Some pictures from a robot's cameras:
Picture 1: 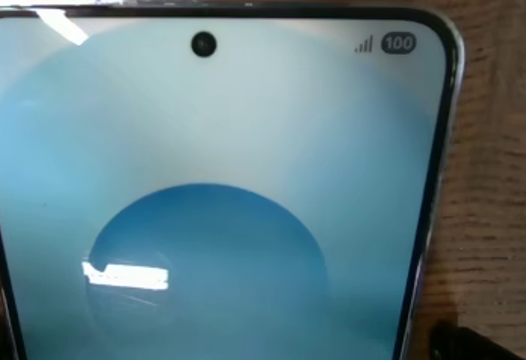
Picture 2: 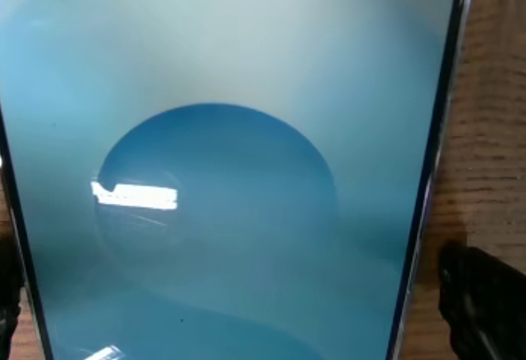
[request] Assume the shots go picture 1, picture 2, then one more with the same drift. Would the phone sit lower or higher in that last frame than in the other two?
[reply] higher
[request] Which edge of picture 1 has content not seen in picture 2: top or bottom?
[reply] top
